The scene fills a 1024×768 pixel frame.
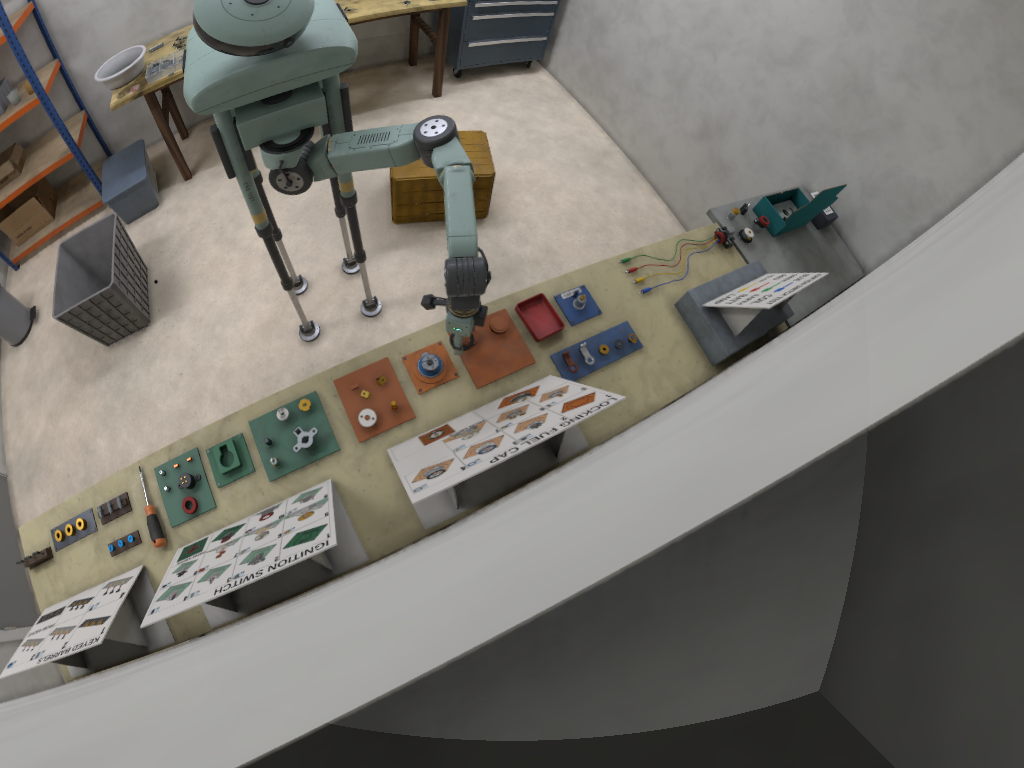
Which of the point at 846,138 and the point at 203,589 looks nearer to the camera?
the point at 203,589

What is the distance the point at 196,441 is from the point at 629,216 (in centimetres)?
235.3

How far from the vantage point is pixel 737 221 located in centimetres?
143.1

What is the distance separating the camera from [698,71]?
5.934 ft

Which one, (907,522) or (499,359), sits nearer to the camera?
(907,522)

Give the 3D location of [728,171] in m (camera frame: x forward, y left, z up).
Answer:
(1.994, -1.122, 1.101)

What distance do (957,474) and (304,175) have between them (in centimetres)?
114.0

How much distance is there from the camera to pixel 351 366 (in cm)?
100.9

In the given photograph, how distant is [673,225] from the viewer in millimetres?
2467

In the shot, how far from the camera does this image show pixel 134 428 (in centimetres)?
154.9

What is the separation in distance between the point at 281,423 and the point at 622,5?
274.7 cm

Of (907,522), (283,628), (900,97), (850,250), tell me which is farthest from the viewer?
(850,250)

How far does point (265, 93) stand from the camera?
0.702 m

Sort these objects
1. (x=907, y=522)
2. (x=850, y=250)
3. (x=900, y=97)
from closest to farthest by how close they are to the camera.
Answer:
(x=907, y=522)
(x=900, y=97)
(x=850, y=250)

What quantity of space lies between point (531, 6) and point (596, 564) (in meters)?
3.225

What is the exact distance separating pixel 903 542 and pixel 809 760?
109 mm

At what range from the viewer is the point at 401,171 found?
184.7cm

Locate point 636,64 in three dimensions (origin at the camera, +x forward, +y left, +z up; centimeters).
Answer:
(212.3, -72.5, 186.0)

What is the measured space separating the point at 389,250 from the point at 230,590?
1778 millimetres

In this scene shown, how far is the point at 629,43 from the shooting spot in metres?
2.070

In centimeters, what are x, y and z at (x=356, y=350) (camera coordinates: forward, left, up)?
(187.2, 66.8, 14.4)

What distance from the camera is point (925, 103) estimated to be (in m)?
0.940

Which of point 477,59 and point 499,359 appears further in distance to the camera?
point 477,59
